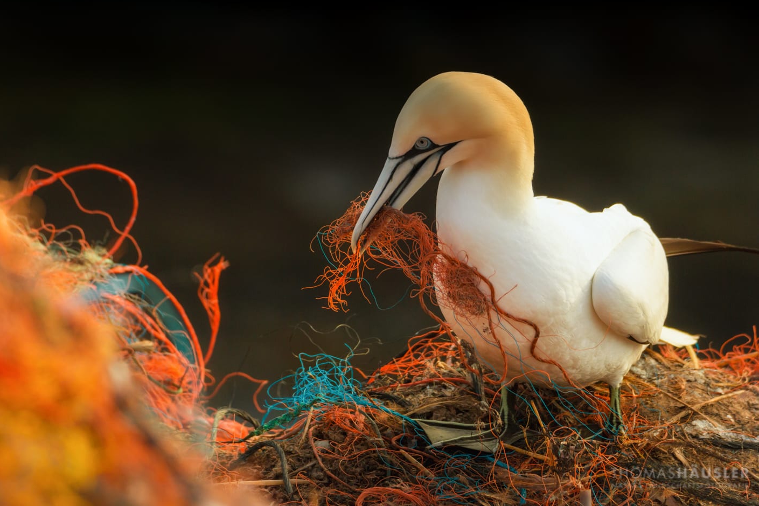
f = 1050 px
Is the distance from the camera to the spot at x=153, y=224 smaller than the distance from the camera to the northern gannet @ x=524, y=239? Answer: No
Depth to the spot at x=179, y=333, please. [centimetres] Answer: Approximately 211.0 centimetres
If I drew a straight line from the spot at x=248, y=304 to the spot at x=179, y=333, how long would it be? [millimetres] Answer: Approximately 241 millimetres
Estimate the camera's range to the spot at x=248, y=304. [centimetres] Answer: Approximately 231.2 centimetres
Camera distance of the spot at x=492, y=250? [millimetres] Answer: Approximately 1541 millimetres
